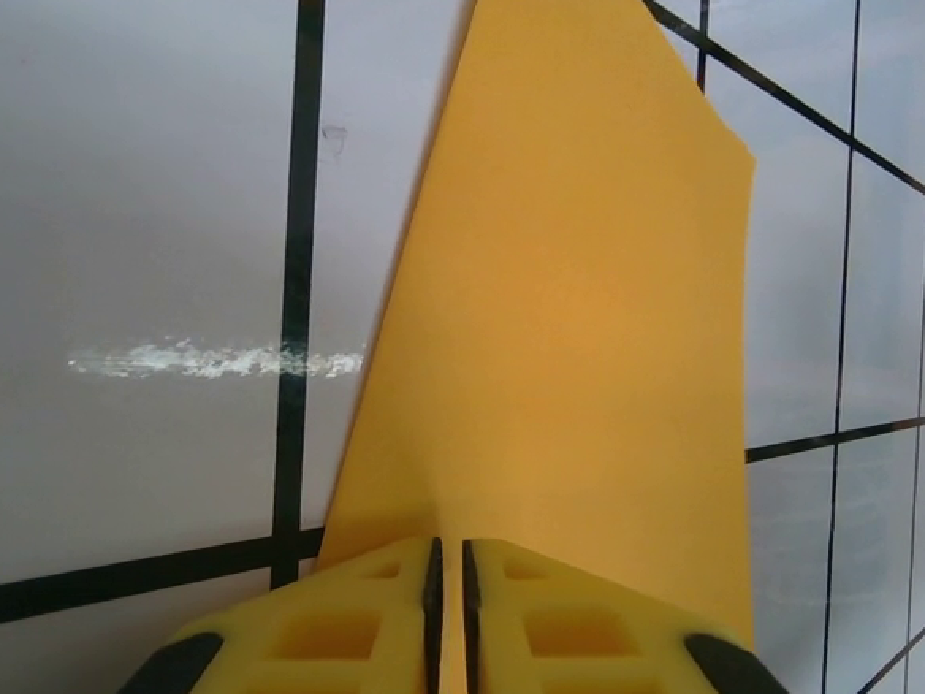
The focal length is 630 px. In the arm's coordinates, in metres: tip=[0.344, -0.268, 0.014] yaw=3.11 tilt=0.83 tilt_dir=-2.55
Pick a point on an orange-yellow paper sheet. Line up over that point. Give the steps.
Orange-yellow paper sheet: pixel (550, 409)
Going straight down, the gripper lands at: (428, 555)
Gap right in the image ≈ 0.027 m
Gap up in the image ≈ 0.021 m
Image right, in the arm's axes = (cos(yaw), sin(yaw)) = (cos(3.11), sin(3.11)) = (-1.000, 0.032)
Image up, in the arm's axes = (-sin(yaw), cos(yaw)) = (-0.032, -1.000)
Move = gap right × image right + gap up × image up = 0.027 × (-1.000, 0.032) + 0.021 × (-0.032, -1.000) = (-0.028, -0.020) m
Goal = tip + move = (0.344, -0.268) + (-0.028, -0.020) = (0.316, -0.288) m
Distance to move = √((-0.028)² + (-0.020)²) = 0.034 m
Lined up before the move (within 0.02 m)? 0.034 ≥ 0.02, so no
